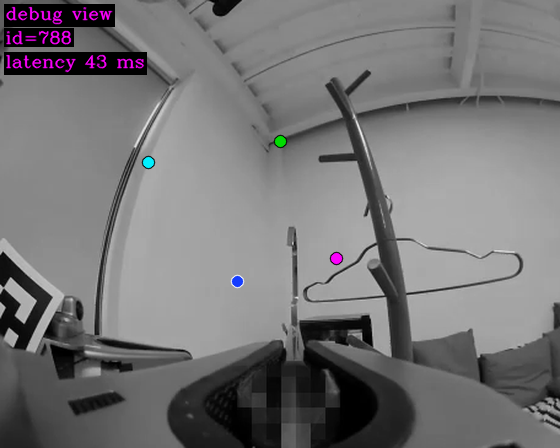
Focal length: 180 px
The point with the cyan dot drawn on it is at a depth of 0.72 metres.
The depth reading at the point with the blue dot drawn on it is 1.04 metres.
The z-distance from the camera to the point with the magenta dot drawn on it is 1.27 metres.
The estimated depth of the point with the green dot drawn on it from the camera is 1.93 metres.
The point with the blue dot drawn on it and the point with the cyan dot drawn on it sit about 0.76 metres from each other.
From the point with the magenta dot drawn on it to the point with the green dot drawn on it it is 1.35 metres.
